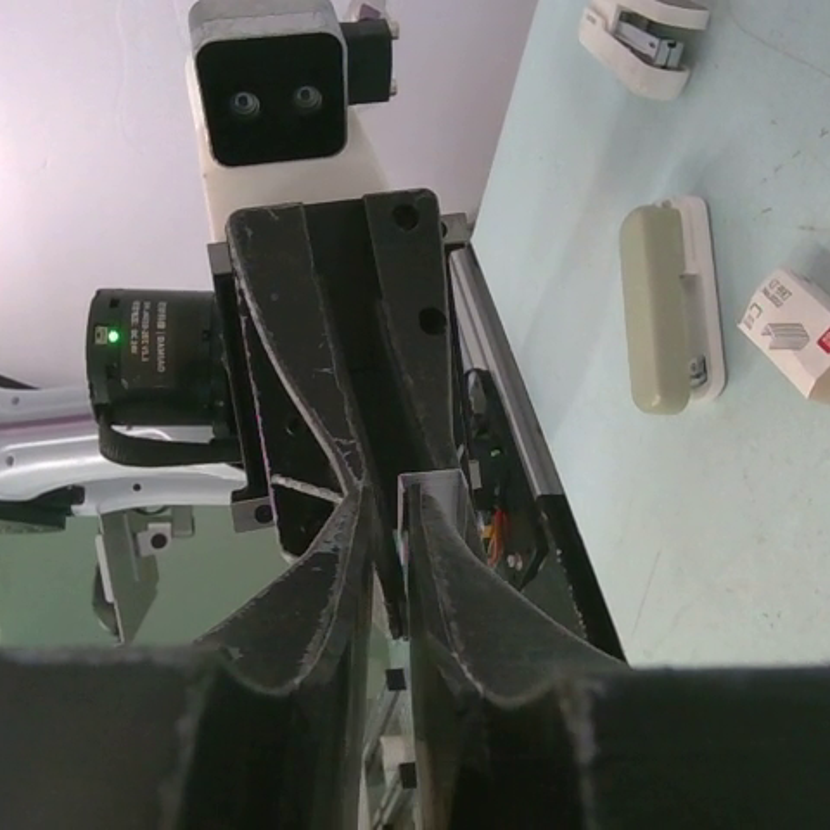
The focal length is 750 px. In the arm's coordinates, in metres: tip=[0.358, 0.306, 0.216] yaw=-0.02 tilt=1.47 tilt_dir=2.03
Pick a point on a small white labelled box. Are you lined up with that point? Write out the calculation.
Small white labelled box: pixel (804, 332)
Going straight down, the gripper lands: right of the image
Gap right in the image ~ -0.085 m
Gap up in the image ~ 0.074 m
Image right, in the arm's axes = (cos(yaw), sin(yaw)) = (cos(-0.02), sin(-0.02)) = (1.000, -0.020)
Image up, in the arm's axes = (-sin(yaw), cos(yaw)) = (0.020, 1.000)
Move = gap right * image right + gap up * image up = -0.085 * (1.000, -0.020) + 0.074 * (0.020, 1.000) = (-0.084, 0.076) m
New position = tip + move = (0.358, 0.306) + (-0.084, 0.076) = (0.274, 0.382) m
Length of the move = sqrt((-0.084)**2 + 0.076**2) = 0.113 m
Lined up (within 0.02 m)? 0.113 >= 0.02, so no
